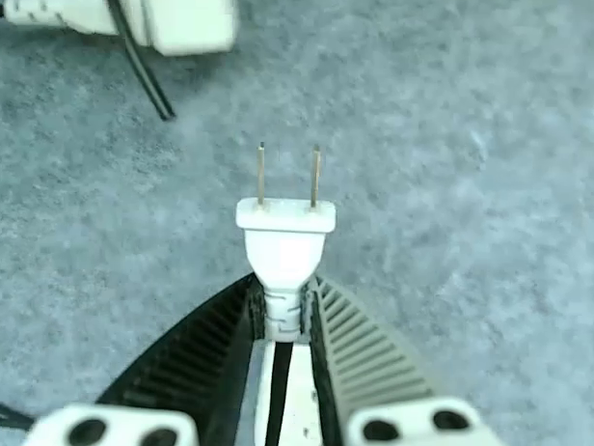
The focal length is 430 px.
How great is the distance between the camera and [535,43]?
0.457 ft

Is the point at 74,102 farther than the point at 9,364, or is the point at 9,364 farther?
the point at 9,364

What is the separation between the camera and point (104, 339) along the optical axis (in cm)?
18.4

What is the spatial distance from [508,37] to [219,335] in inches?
4.95

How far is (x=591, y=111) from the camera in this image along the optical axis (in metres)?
0.147

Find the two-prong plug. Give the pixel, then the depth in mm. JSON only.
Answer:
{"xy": [286, 228], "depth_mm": 109}

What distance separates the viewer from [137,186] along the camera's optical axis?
15.9 cm

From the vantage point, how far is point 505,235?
6.41 inches

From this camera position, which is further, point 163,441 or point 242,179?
point 242,179

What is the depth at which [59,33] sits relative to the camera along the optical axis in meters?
0.141

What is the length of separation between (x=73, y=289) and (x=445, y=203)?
0.487 ft

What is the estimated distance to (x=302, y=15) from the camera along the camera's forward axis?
0.137m

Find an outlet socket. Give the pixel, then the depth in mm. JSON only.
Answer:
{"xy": [184, 20], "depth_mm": 109}

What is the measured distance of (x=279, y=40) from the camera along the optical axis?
0.459 ft

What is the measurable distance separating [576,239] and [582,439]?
106mm

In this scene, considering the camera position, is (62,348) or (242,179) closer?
(242,179)

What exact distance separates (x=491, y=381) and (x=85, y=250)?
0.578 ft

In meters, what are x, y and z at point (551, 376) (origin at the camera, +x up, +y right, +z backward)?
(-0.065, 0.108, -0.187)

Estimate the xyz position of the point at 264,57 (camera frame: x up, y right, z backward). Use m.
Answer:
(0.054, -0.011, -0.142)
